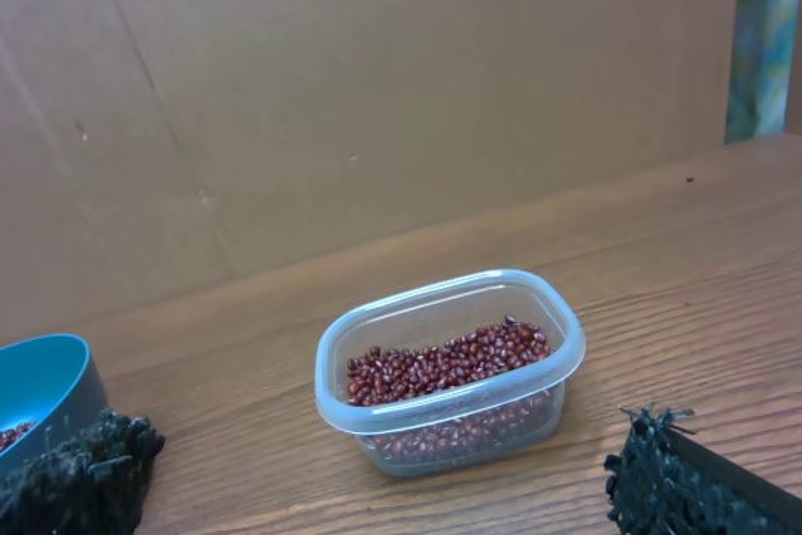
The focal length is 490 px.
Please report the left/right offset of the blue bowl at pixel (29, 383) from the gripper.
=> With respect to the gripper tips, the lateral displacement of the blue bowl is 28.6 cm left.
What's the distance to the blue bowl from the camera position?
=> The distance from the camera to the blue bowl comes out to 37.6 cm.
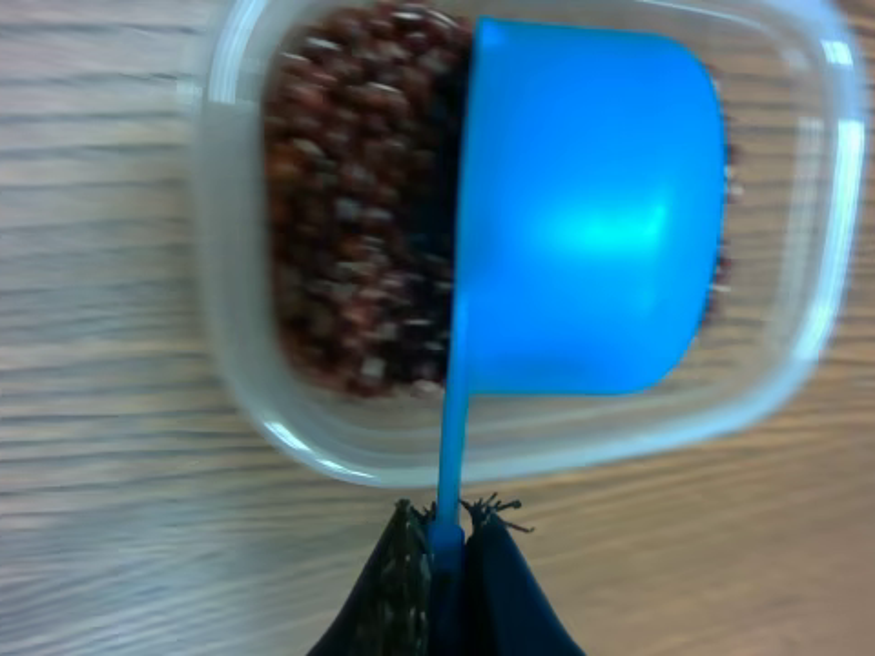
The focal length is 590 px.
Please report the left/right offset of the bowl at pixel (773, 44) from the gripper.
=> With respect to the gripper tips, the lateral displacement of the bowl at pixel (773, 44) is 11.8 cm right.
What's the distance to the bowl at pixel (773, 44) from the camera position?
=> The distance from the camera to the bowl at pixel (773, 44) comes out to 22.6 cm.
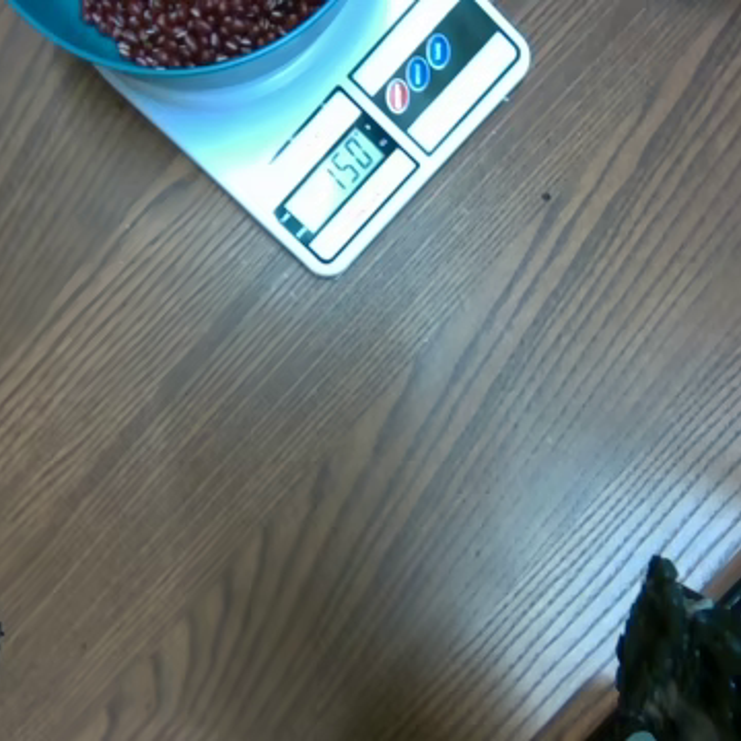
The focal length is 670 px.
Please report the left/right offset of the blue bowl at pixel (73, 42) from the gripper.
=> With respect to the gripper tips, the lateral displacement of the blue bowl is 9.8 cm left.
What's the distance to the scale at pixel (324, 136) from the camera position?
=> The distance from the camera to the scale comes out to 32.8 cm.
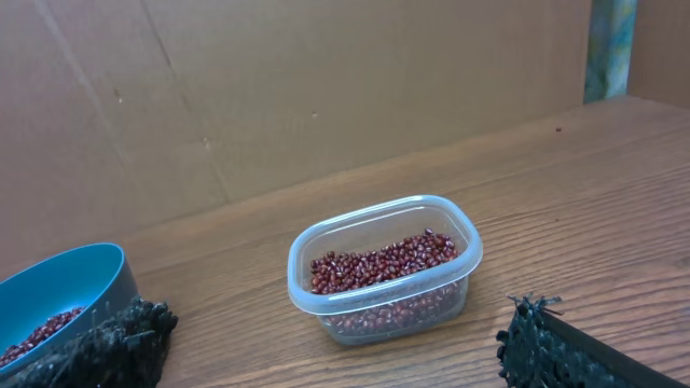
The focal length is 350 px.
Please report the left/right offset of the blue bowl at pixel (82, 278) from the gripper.
=> With respect to the gripper tips, the lateral displacement of the blue bowl is 28.5 cm left.
What's the distance to the blue bowl from the camera position?
=> The distance from the camera to the blue bowl comes out to 37.7 cm.
